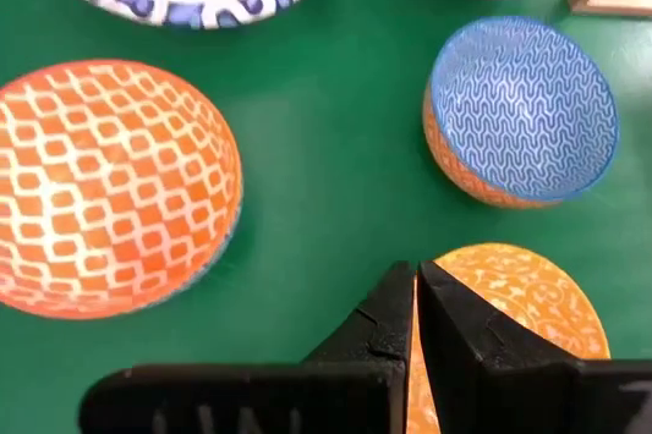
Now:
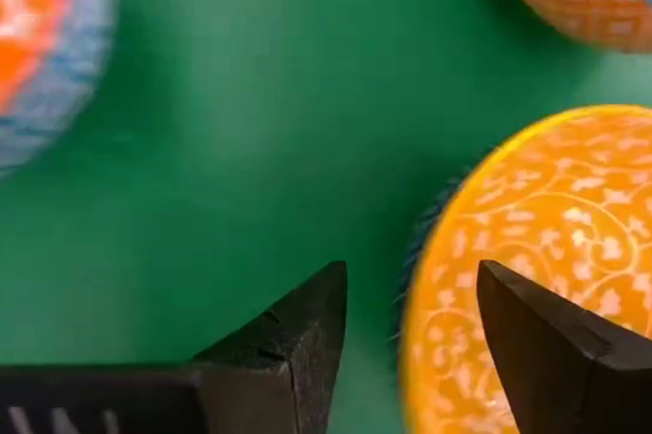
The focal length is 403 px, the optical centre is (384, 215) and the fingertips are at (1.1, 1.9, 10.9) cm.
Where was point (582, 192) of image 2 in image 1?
[497, 289]
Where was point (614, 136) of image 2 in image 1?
[497, 257]
